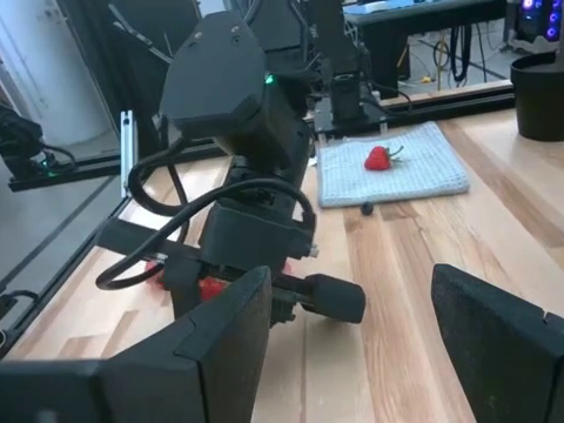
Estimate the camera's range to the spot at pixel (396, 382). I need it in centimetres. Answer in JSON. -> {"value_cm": 25.2}
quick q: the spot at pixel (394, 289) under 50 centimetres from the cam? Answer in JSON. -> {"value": true}
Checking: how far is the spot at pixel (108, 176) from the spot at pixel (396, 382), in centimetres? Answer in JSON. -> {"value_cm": 64.9}
